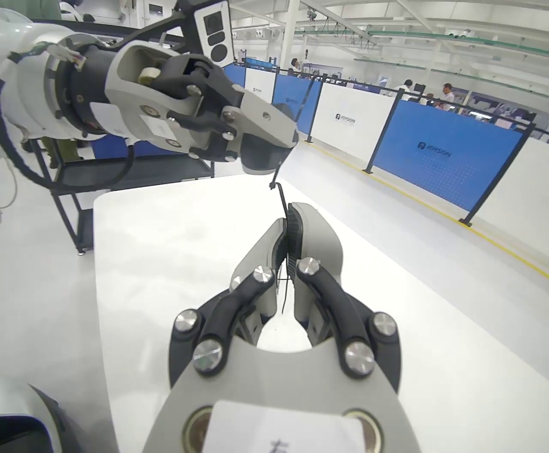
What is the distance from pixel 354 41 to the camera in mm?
4610

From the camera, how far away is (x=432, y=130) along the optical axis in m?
2.327

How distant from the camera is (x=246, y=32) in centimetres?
498.1

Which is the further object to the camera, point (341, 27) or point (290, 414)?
point (341, 27)

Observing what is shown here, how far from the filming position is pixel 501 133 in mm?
1893

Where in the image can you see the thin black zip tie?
[281,199]

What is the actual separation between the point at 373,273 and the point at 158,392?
0.456 meters

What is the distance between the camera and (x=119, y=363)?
256mm

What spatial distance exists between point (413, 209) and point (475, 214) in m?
0.644

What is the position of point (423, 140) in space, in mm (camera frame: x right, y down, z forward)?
(1684, -945, 2411)

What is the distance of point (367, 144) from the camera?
9.664 feet

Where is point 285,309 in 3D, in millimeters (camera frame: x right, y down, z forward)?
(7, 162, 369)

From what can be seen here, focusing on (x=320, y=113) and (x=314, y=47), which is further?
(x=314, y=47)

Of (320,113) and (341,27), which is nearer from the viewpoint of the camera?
(320,113)

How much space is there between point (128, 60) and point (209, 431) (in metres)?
0.174

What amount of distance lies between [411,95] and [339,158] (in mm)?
1214

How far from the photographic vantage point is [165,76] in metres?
0.110

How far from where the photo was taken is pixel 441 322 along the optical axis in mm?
403
